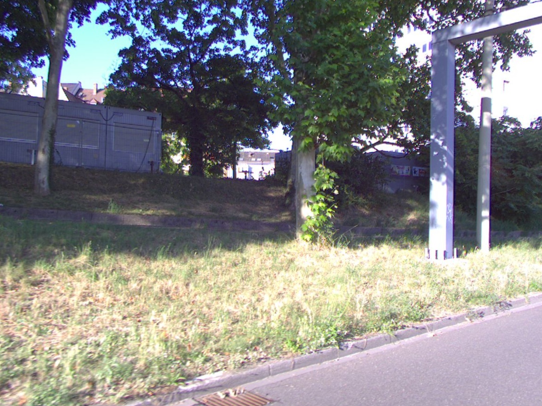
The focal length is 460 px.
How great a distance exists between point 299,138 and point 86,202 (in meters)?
7.83

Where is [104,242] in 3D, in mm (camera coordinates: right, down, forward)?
(-3194, 732, 8684)

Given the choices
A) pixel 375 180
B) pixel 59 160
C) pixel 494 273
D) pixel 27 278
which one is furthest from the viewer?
pixel 375 180

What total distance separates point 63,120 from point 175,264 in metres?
13.5

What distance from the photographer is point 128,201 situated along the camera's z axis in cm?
1652

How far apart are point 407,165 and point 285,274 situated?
2354 cm

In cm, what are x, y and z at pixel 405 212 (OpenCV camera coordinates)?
(707, 46, 2512)

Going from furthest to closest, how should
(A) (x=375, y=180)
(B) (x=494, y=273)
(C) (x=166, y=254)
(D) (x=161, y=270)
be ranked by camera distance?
1. (A) (x=375, y=180)
2. (B) (x=494, y=273)
3. (C) (x=166, y=254)
4. (D) (x=161, y=270)

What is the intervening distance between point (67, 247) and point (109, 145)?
12.5m

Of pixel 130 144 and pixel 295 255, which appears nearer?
pixel 295 255

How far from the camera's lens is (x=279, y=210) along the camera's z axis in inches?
781

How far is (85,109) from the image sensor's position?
1926cm

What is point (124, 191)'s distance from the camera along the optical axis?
17316 mm

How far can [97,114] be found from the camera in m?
19.5

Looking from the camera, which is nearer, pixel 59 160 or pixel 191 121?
pixel 59 160

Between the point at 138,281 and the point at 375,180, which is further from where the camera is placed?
the point at 375,180

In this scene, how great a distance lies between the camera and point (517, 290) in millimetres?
8634

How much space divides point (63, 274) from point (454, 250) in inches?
408

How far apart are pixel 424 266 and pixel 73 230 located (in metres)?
6.94

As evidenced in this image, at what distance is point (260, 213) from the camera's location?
62.4 ft

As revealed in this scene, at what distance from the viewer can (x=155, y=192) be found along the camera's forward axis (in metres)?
18.0

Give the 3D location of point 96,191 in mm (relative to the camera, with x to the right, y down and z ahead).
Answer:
(-6355, -405, 16382)

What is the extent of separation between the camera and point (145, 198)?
56.3 ft
